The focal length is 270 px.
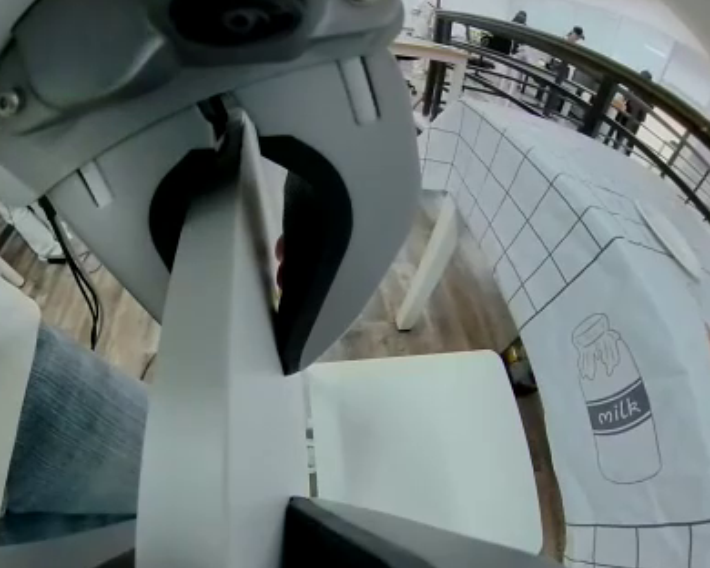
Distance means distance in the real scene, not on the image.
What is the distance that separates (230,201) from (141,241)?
3.4cm

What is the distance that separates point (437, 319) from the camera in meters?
1.103

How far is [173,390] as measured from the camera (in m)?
0.047

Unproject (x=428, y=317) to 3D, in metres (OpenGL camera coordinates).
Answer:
(0.286, -0.122, -1.102)

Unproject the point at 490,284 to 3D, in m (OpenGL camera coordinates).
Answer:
(0.613, 0.015, -1.288)

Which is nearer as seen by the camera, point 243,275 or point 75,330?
point 243,275

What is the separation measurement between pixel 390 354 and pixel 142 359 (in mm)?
933

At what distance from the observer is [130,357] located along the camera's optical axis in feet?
2.604

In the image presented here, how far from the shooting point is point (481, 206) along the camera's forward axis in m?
0.535

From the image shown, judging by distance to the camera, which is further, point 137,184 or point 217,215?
point 217,215

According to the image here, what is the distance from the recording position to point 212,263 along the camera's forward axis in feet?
0.242

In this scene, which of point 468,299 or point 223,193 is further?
point 468,299

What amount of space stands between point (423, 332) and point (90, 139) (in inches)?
42.43

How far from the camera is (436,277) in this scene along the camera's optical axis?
32.90 inches

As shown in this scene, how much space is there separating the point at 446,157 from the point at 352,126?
25.04 inches

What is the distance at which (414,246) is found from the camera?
1356 millimetres

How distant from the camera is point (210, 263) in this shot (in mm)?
74
